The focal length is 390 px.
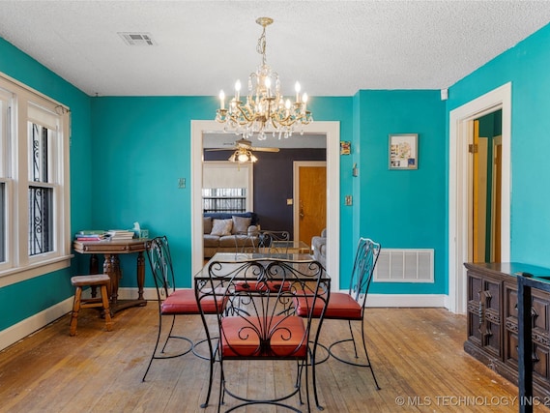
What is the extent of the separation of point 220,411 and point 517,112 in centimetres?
310

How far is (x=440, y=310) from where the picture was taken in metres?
4.41

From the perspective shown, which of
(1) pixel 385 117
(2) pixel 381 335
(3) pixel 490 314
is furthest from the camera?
(1) pixel 385 117

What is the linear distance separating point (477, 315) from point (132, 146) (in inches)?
156

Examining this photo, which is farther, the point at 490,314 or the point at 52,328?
the point at 52,328

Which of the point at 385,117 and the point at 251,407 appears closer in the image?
the point at 251,407

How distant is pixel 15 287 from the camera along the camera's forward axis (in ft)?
10.6

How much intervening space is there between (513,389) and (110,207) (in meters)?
4.26

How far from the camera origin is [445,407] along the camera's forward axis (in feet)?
7.52

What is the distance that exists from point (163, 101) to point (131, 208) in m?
1.35

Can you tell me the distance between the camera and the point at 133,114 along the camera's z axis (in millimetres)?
4692

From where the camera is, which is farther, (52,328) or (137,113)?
(137,113)

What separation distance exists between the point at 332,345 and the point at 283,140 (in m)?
6.23

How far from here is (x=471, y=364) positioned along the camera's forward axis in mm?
2935

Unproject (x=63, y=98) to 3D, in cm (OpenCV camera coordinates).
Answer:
(-219, -112, 402)

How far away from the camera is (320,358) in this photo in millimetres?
3012

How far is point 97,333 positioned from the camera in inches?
137

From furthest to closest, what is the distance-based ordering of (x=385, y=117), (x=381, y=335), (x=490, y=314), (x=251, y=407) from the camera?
(x=385, y=117) → (x=381, y=335) → (x=490, y=314) → (x=251, y=407)

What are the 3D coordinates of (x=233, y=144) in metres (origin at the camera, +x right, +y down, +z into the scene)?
(-0.90, -1.33, 8.48)

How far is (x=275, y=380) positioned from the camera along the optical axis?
2603mm

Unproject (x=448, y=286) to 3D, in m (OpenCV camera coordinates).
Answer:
(1.94, 0.90, 4.48)

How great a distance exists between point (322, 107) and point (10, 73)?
10.4 ft

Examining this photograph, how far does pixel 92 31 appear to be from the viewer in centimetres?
293
